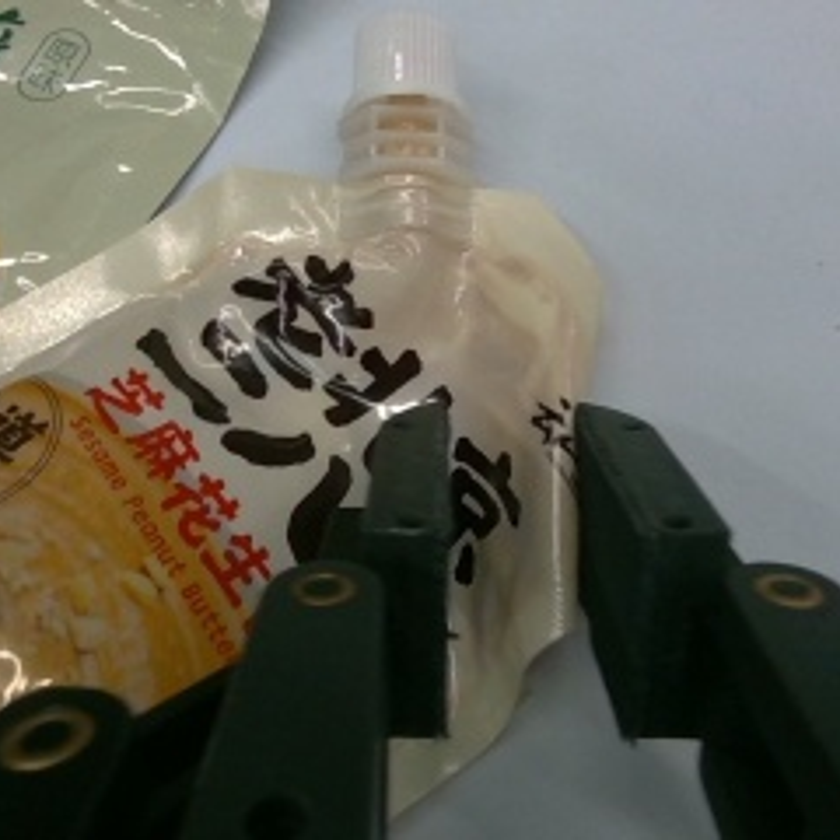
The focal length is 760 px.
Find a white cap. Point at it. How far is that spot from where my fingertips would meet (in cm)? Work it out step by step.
Where the fingertips would meet: at (503, 463), depth ≈ 11.2 cm
White cap: at (404, 50), depth ≈ 11.4 cm
Ahead = object depth - fingertip depth = 11.4 - 11.2 = 0.2 cm
Right of the fingertips ≈ -1.5 cm
Down from the fingertips ≈ -6.2 cm
Distance = √(ahead² + right² + down²) = √(0.2² + (-1.5)² + (-6.2)²) = 6.4 cm
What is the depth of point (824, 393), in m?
0.120
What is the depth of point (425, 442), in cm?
8.5
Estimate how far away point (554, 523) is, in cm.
8.9
